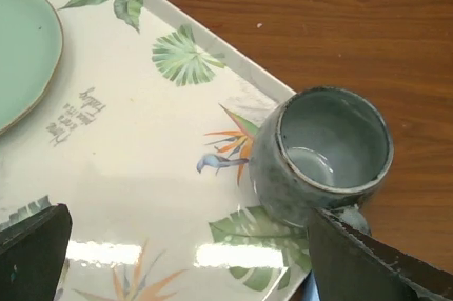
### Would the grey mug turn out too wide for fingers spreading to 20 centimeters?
Nope

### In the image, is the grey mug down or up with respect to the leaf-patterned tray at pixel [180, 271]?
Up

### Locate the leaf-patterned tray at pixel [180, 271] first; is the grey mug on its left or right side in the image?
Right

